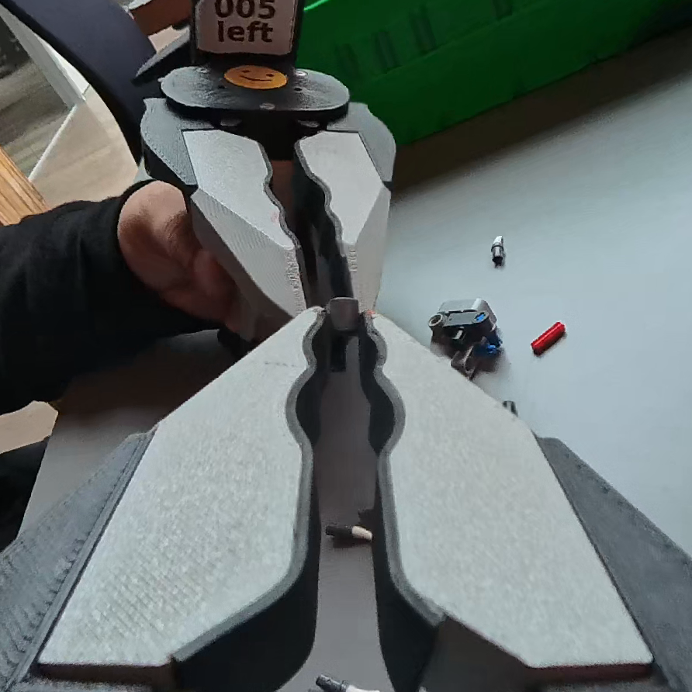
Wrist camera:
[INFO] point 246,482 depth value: 8.6 cm
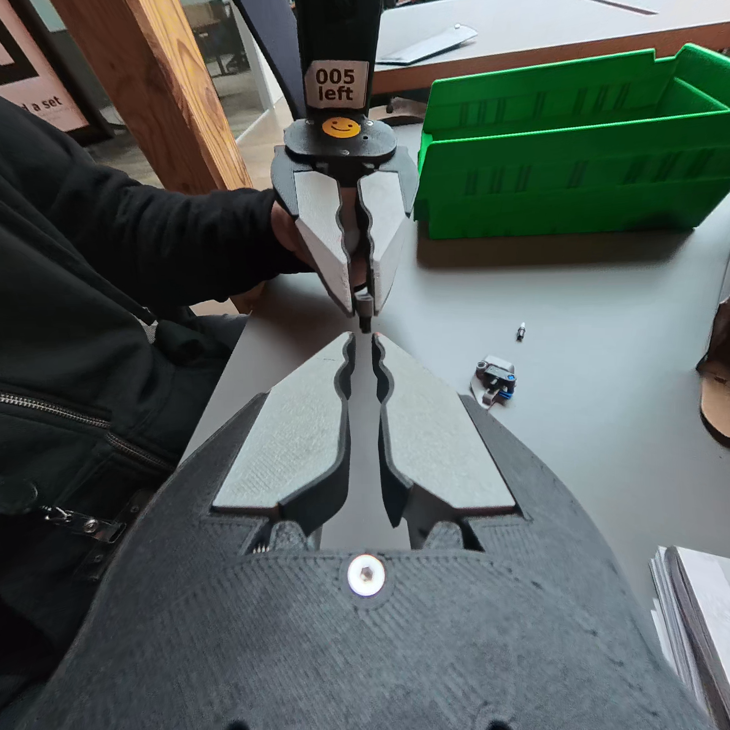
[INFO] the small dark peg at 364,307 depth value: 14.6 cm
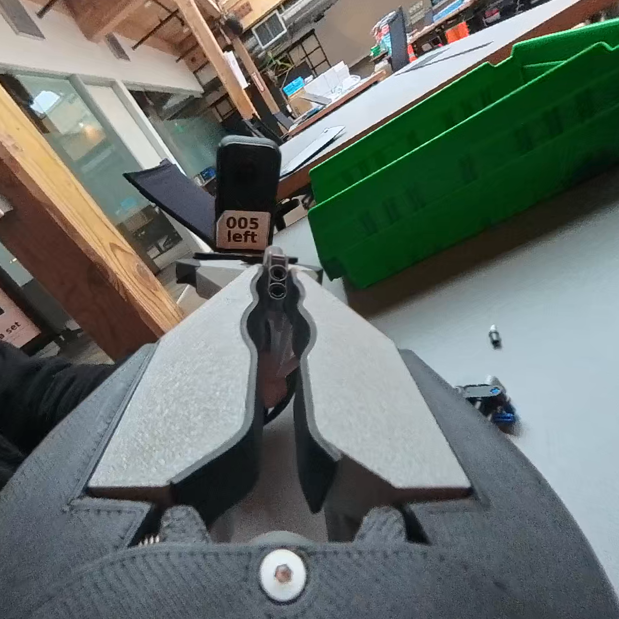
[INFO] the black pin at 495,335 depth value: 25.7 cm
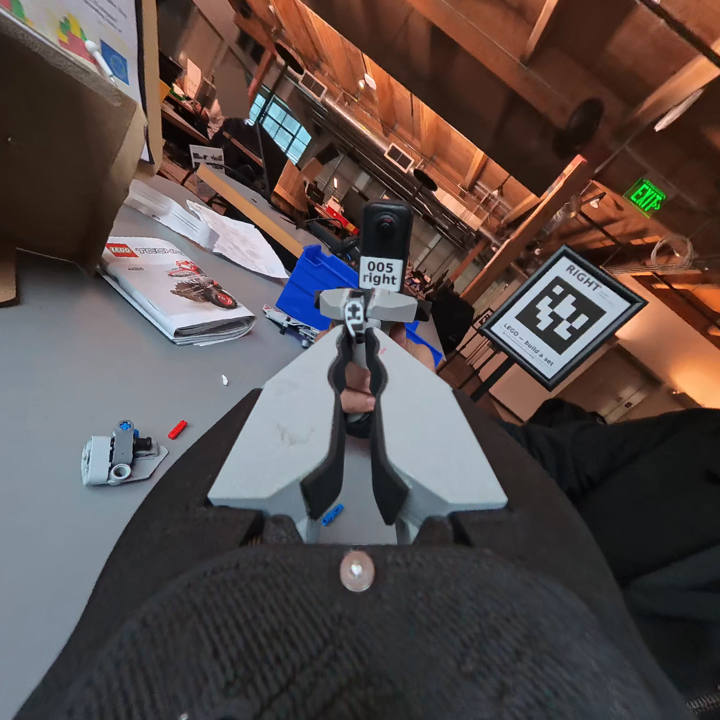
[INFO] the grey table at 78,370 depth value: 18.4 cm
